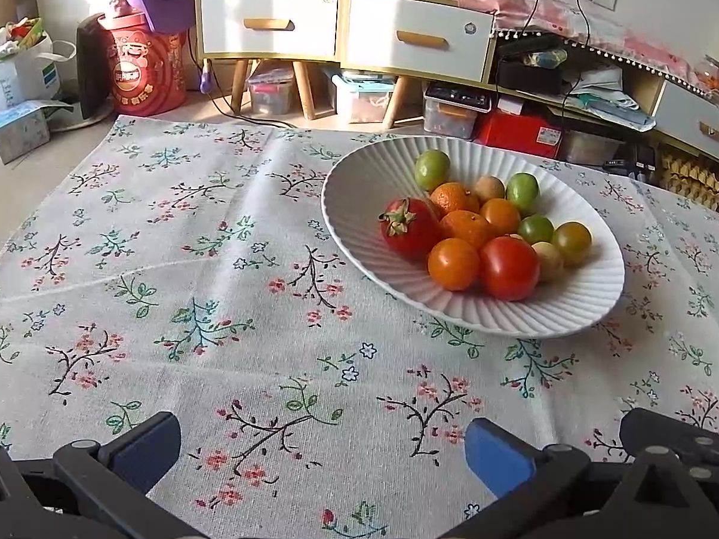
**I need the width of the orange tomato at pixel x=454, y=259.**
That'd be about 1.1 in.

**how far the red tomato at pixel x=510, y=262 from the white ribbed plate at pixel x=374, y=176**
It comes to 4.9 in.

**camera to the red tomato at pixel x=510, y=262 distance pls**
About 9.1 in from the camera.

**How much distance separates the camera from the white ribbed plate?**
Looks like 12.1 in.

